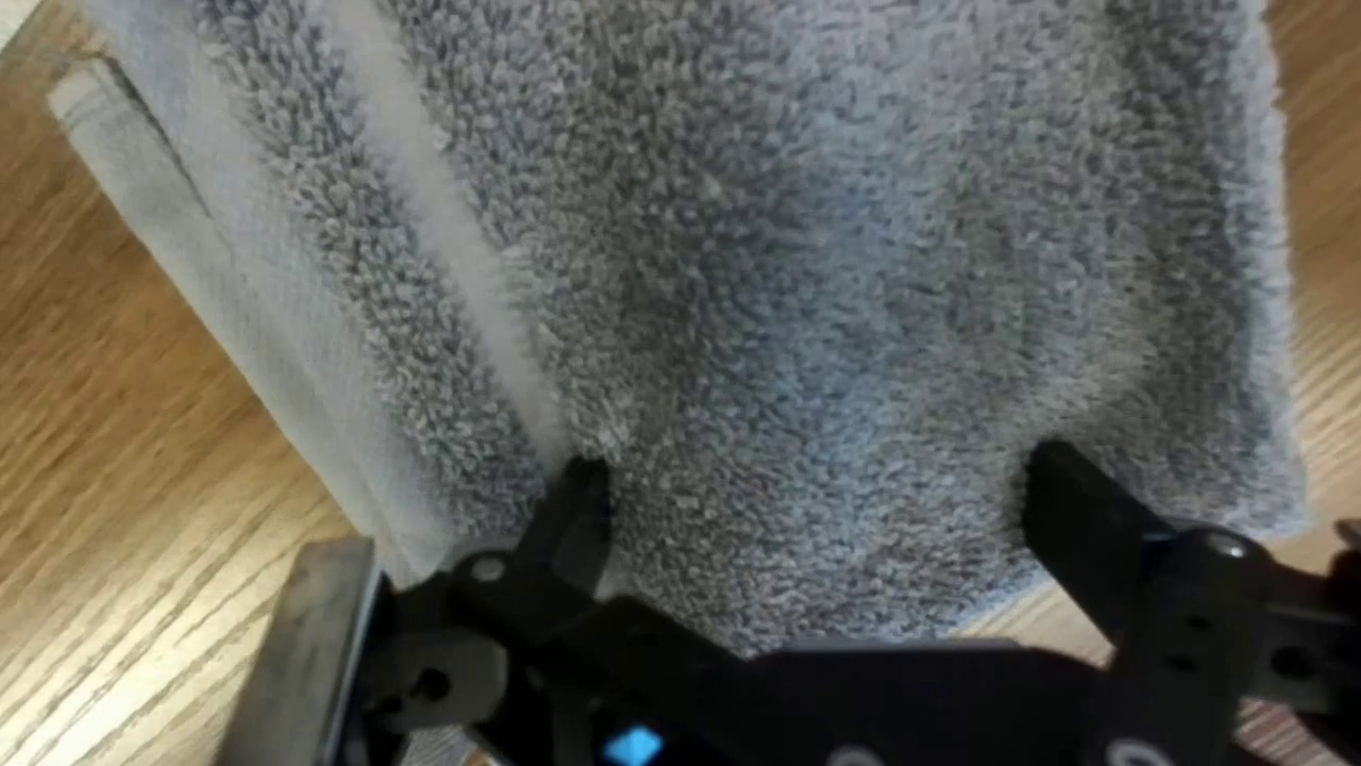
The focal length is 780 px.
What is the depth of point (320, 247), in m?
0.135
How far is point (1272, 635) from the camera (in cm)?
11.2
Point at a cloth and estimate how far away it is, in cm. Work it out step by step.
Location: (851, 266)
Endpoints: (205, 326), (1291, 326)
Apparent span = 1291 − 205 = 1086 px
True span ≈ 19.9 cm
Depth = focal length × true span ÷ apparent span = 780 × 19.9 ÷ 1086 = 14.3 cm
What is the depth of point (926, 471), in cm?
15.6
